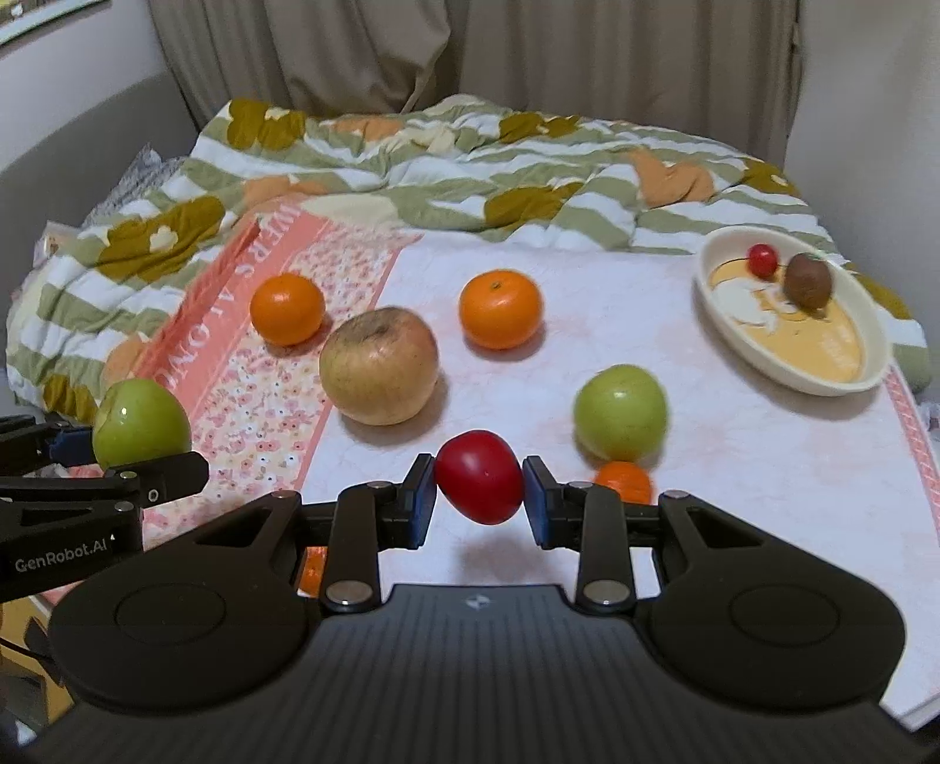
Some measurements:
(1) Which side of the image should the small orange fruit at pixel 624,479 move toward to become horizontally centred?
Solution: left
(2) For the small orange fruit at pixel 624,479 to reach the cherry tomato at pixel 762,257, which vertical direction in the image does it need to move?
Solution: up
(3) Taking the small orange fruit at pixel 624,479 as reference, does the brown kiwi lie to the right or left of it in the picture?
Solution: right
